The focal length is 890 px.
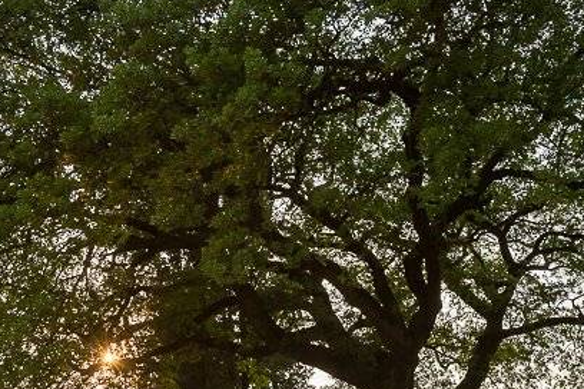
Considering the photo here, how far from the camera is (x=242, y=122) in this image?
15024 mm

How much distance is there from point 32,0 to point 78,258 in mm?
6117

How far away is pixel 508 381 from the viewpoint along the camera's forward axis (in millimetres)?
26330

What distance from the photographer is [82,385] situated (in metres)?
22.5

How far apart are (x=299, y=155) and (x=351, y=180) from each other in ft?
4.18

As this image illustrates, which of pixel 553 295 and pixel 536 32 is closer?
pixel 536 32

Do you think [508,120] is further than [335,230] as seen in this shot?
No

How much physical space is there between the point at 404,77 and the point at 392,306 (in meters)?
6.04

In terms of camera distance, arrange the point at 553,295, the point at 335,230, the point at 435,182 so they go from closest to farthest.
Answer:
the point at 435,182
the point at 335,230
the point at 553,295

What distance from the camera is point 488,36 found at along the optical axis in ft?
56.3

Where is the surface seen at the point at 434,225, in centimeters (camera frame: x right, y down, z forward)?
(292, 63, 1866)

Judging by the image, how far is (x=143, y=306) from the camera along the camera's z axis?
21734mm

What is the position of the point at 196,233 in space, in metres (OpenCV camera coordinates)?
(-2.12, 0.87, 19.61)

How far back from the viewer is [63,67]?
1812 cm

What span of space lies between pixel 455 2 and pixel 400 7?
1.73 meters

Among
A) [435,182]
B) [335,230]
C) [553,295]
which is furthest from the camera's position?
[553,295]

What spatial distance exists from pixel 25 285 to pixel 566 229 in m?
12.3

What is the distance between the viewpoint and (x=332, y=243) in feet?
65.4

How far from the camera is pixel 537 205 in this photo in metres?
18.3

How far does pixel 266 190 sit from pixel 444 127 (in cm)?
465

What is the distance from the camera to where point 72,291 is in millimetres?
19662

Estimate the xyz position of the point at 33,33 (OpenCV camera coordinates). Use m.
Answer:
(-5.33, -3.33, 17.93)

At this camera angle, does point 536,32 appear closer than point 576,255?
Yes
